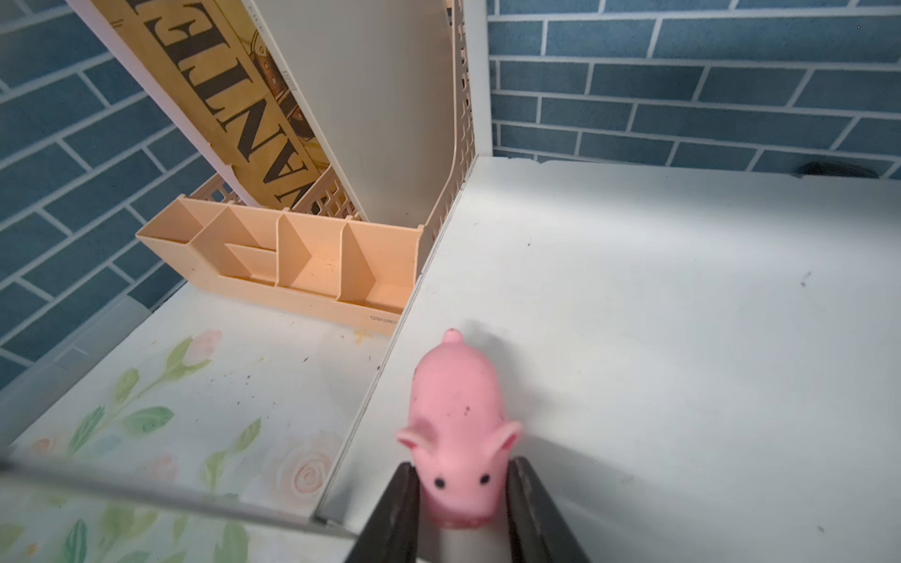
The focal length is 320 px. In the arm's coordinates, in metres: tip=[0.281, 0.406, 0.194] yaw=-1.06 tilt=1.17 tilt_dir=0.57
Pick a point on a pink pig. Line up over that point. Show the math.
Pink pig: at (456, 404)
Where the gripper would land: (456, 471)
Gap right in the image ≈ 0.004 m
Gap up in the image ≈ 0.008 m
Image right, in the arm's axes = (cos(yaw), sin(yaw)) = (cos(-1.06), sin(-1.06)) = (0.489, -0.872)
Image up, in the arm's axes = (-sin(yaw), cos(yaw)) = (0.872, 0.489)
Move = gap right * image right + gap up * image up = 0.004 * (0.489, -0.872) + 0.008 * (0.872, 0.489) = (0.009, 0.000) m
Goal = tip + move = (0.281, 0.406) + (0.009, 0.000) = (0.290, 0.406) m
Length of the move = sqrt(0.009^2 + 0.000^2) = 0.009 m
Lined up before moving (within 0.02 m)? 0.009 < 0.02, so yes
